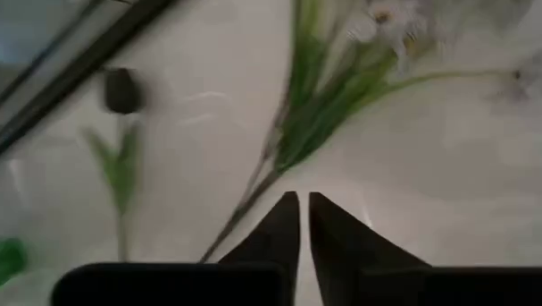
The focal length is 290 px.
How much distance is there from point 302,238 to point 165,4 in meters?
0.294

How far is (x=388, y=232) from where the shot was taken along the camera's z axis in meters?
0.215

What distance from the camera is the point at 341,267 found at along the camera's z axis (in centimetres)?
6.2

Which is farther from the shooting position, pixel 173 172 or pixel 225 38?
pixel 173 172

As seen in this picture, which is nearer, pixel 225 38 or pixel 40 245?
pixel 225 38

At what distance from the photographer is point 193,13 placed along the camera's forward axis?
0.285 m

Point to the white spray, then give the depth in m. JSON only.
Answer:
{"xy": [302, 125], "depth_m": 0.235}

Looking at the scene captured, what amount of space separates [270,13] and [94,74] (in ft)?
0.802

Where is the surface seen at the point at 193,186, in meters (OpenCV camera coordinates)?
(-0.081, 0.035, 0.303)

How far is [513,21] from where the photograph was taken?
17.1cm

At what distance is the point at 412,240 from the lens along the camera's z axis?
208 mm

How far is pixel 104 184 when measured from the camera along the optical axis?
37.6 cm

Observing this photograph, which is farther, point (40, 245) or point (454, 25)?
point (40, 245)

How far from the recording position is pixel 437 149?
195 millimetres

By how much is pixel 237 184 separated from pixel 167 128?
4.18 inches

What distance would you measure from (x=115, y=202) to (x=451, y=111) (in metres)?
0.377

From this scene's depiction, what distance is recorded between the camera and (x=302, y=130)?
0.775 feet

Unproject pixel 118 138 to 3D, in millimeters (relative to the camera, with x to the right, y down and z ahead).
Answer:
(-188, -18, 355)
